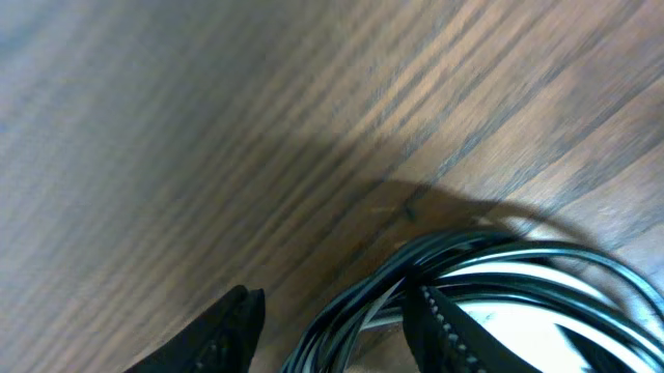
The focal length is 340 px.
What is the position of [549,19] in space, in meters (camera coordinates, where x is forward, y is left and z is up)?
(0.097, -0.063, 0.049)

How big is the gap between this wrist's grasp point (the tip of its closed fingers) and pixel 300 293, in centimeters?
2.2

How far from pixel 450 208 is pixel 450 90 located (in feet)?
0.119

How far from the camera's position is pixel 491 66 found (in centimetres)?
10.0

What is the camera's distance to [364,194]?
10.9 cm

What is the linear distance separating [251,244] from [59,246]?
3.33 inches

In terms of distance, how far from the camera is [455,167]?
4.06 inches

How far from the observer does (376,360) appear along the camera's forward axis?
0.109m

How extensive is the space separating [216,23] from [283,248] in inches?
3.27

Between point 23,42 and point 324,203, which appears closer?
point 324,203

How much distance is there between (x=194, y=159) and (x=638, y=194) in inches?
5.48

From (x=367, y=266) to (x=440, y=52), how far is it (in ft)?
0.233

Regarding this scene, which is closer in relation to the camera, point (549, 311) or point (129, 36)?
point (549, 311)

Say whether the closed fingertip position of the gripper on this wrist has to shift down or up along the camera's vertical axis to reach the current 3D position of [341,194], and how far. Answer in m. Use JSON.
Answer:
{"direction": "up", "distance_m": 0.031}

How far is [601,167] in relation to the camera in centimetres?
9.5

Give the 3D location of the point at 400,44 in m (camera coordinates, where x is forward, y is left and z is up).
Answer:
(0.106, -0.021, 0.045)

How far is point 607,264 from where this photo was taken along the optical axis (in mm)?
95

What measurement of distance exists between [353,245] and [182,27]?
100mm

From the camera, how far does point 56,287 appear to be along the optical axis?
136 millimetres

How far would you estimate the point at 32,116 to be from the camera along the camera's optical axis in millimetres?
137

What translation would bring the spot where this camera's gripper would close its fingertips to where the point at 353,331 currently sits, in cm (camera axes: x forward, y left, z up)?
(1.0, -0.7, -1.2)

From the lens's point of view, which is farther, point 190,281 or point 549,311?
point 190,281

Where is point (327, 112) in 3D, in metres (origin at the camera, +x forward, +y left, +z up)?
(0.111, 0.002, 0.025)

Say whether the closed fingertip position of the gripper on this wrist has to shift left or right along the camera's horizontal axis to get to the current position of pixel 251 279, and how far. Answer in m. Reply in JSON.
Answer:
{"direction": "left", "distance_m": 0.028}

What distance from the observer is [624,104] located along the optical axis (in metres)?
0.093
